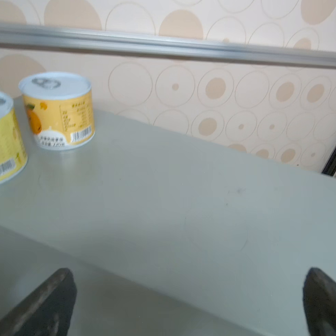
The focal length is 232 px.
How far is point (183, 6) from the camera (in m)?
0.494
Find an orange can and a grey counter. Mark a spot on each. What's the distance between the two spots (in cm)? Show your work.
Orange can: pixel (59, 112), depth ~ 25.4 cm
Grey counter: pixel (183, 201), depth ~ 23.9 cm
Difference across the image ~ 16.3 cm
Depth difference = 25.4 - 23.9 = 1.5 cm
Straight-line distance = sqrt(difference across the image**2 + depth difference**2) = sqrt(16.3**2 + 1.5**2) = 16.4 cm
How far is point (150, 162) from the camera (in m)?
0.283
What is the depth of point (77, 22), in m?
0.463
